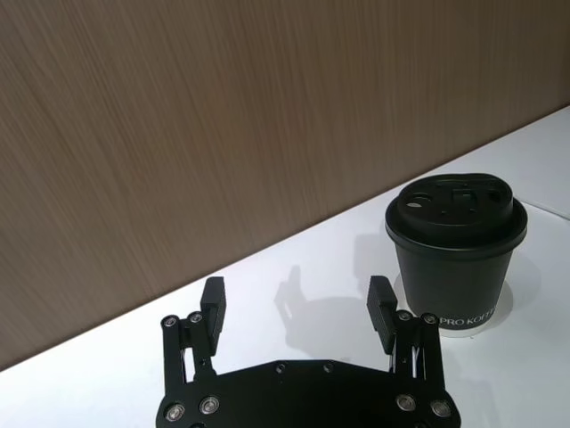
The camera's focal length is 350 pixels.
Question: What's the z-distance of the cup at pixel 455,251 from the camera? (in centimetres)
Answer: 20.4 centimetres

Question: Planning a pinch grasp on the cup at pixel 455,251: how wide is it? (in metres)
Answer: 0.081 metres

